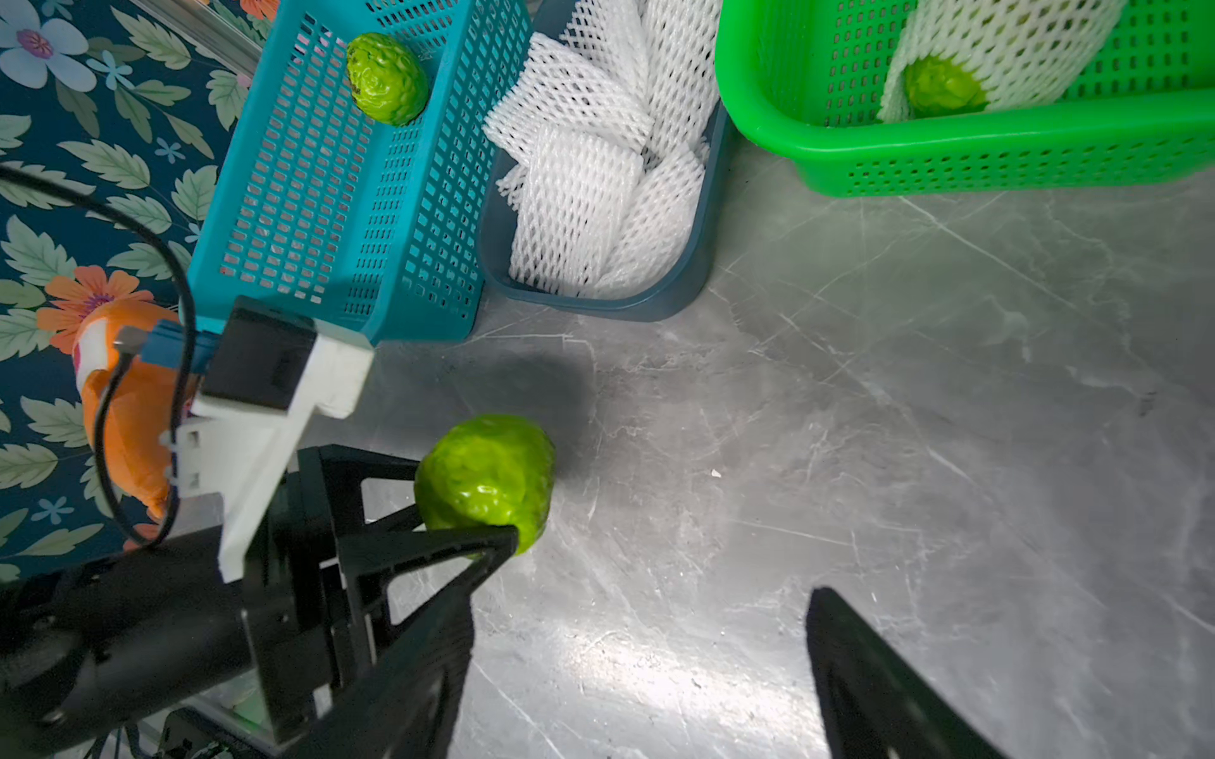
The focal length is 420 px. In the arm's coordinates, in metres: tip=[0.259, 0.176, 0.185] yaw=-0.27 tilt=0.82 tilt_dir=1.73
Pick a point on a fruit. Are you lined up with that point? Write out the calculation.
Fruit: pixel (485, 479)
Where the gripper would land if lowered straight down: (752, 539)
Error right in the image ≈ -0.113 m
Error up in the image ≈ 0.030 m
Image right, in the arm's axes = (cos(yaw), sin(yaw)) = (cos(-0.27), sin(-0.27)) = (0.964, -0.267)
Image up, in the arm's axes = (-sin(yaw), cos(yaw)) = (0.267, 0.964)
Move = error right * image right + error up * image up = -0.113 * (0.964, -0.267) + 0.030 * (0.267, 0.964) = (-0.101, 0.059) m
New position = tip + move = (0.259, 0.176) + (-0.101, 0.059) = (0.158, 0.235) m
Length of the move = sqrt((-0.101)^2 + 0.059^2) = 0.117 m
Lined up (within 0.02 m)? 0.117 >= 0.02, so no
